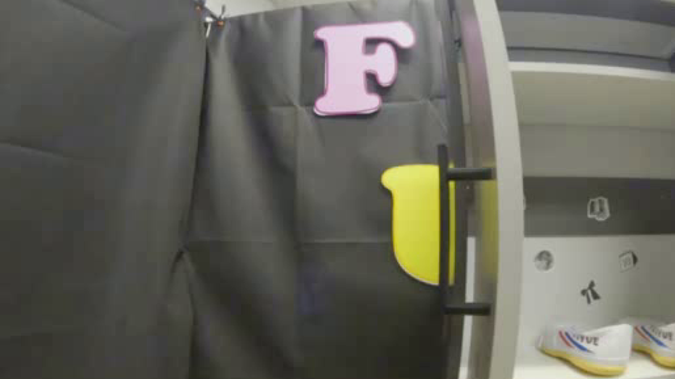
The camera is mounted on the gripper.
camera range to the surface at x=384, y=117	117.6 cm
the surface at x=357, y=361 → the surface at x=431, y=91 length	88.2 cm
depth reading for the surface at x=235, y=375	103.4 cm
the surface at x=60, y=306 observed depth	69.8 cm
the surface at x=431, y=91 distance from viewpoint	116.6 cm
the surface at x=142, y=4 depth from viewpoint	104.9 cm
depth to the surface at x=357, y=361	103.6 cm
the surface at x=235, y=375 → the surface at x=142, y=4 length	126.3 cm
